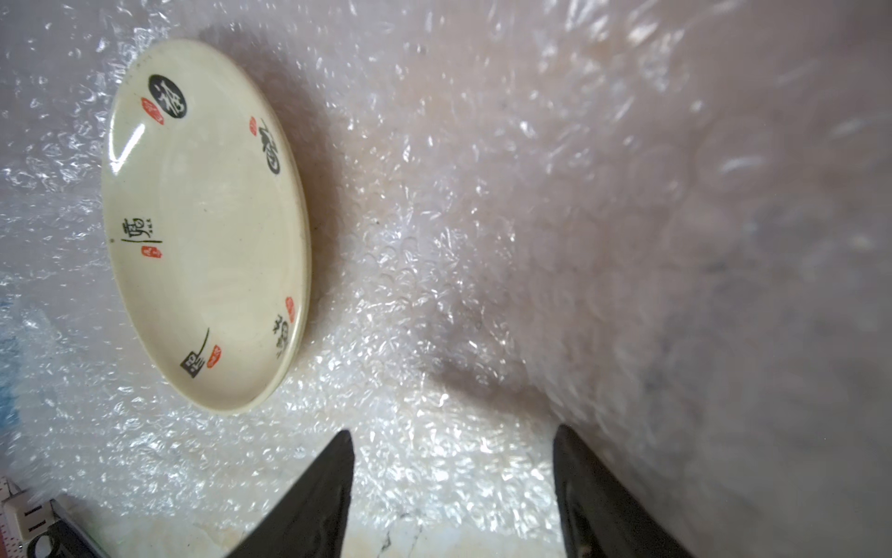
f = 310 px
Along the direction of approach, how far does the bubble wrap @ (458, 290) lie ahead of the tips? Measure in cm.
Looks like 3.0 cm.
Is 40 cm more than the distance from the fingertips to the cream plate @ (202, 227)?
yes
State the lateral offset of the bubble wrap @ (458, 290) with respect to the gripper tips. Measure in cm.
Roughly 0.3 cm to the right for the bubble wrap @ (458, 290).
